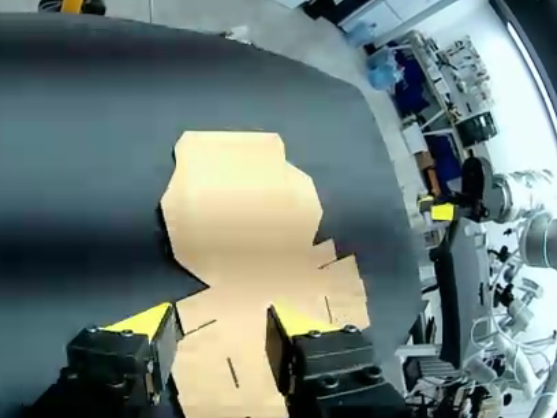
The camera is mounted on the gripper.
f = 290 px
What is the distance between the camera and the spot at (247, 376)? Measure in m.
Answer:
0.301 metres
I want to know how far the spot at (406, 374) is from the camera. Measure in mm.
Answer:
1614 millimetres
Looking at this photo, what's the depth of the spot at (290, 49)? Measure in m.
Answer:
2.173 metres
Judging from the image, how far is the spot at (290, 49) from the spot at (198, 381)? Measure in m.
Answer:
2.451 metres
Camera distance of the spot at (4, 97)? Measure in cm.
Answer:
17.4 centimetres
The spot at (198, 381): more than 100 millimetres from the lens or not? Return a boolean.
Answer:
true
